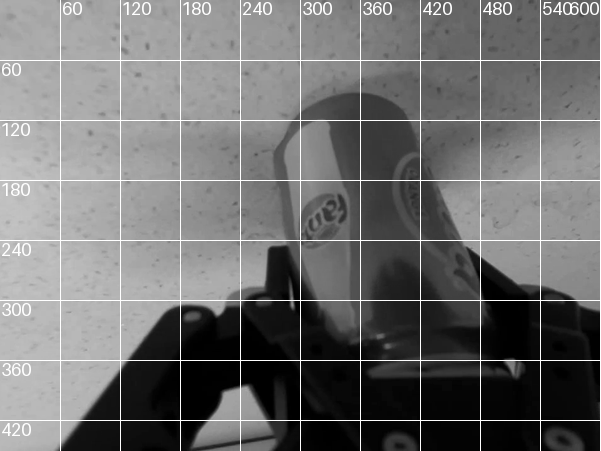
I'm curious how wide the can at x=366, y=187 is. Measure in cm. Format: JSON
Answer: {"estimate_cm": 5.4}
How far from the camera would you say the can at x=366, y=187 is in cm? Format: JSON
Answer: {"estimate_cm": 14.3}
